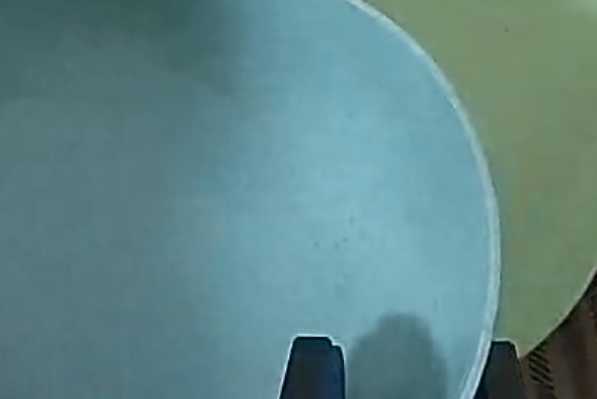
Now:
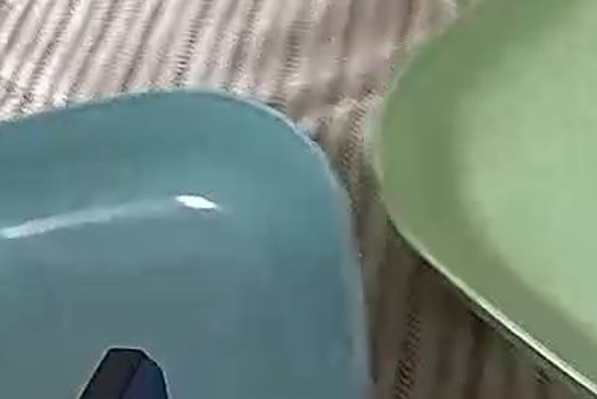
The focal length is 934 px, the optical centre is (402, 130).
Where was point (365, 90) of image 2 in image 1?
hidden
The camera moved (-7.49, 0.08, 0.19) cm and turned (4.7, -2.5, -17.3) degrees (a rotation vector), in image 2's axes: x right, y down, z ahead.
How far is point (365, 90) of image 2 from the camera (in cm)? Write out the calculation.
Match in image 1: hidden, so can't triangulate
Depth ≈ 26.8 cm
